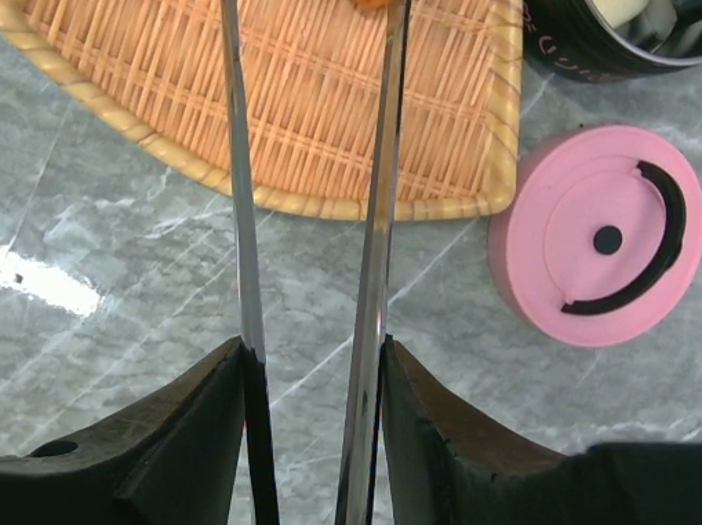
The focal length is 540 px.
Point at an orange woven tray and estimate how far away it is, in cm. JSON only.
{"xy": [120, 28], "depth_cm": 23.2}
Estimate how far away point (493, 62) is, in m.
0.253
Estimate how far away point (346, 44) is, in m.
0.261
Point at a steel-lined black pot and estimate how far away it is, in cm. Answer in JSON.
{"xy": [567, 35], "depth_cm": 24.0}
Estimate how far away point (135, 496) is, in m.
0.066
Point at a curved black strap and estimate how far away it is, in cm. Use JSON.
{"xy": [669, 251], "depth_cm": 25.7}
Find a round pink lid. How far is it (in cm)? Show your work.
Position in the image: (599, 241)
Edges: (548, 333), (651, 132)
Span in pixels = sqrt((651 - 548)**2 + (333 - 132)**2) = 226 px
True span ~ 12.0 cm
Depth = focal length * true span / span in pixels = 540 * 12.0 / 226 = 28.7 cm
